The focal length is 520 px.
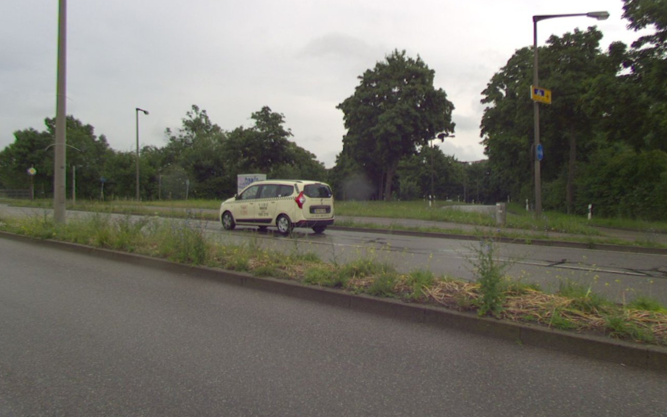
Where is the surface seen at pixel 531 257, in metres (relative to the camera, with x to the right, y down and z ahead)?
(4.16, 1.00, 10.90)

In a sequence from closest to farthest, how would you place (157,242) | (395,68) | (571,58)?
(157,242) → (571,58) → (395,68)

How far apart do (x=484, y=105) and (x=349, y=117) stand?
12.4 metres

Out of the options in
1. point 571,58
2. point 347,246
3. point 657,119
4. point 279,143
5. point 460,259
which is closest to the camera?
point 460,259

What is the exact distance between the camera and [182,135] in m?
71.2

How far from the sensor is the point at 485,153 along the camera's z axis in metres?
70.2

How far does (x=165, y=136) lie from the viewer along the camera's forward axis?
233 ft

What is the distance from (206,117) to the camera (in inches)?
2918

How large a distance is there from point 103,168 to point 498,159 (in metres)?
49.6

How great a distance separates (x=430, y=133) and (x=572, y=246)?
106 feet

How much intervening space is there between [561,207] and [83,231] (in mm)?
32100

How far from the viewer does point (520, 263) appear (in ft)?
32.4

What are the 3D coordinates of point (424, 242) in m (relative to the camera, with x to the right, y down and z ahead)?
(2.56, 0.91, 14.63)

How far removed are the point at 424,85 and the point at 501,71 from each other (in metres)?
6.82

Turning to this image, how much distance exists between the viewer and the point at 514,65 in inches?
1704

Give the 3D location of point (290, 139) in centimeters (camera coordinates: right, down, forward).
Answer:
(-460, -721, 5480)

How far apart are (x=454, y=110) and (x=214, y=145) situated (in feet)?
95.3

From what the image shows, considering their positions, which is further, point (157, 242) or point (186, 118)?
point (186, 118)

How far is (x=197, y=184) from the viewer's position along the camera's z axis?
5795 centimetres

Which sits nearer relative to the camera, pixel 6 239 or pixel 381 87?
pixel 6 239

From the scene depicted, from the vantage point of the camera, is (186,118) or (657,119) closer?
(657,119)

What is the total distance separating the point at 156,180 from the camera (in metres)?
60.5

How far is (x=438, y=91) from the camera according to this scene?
4596 centimetres
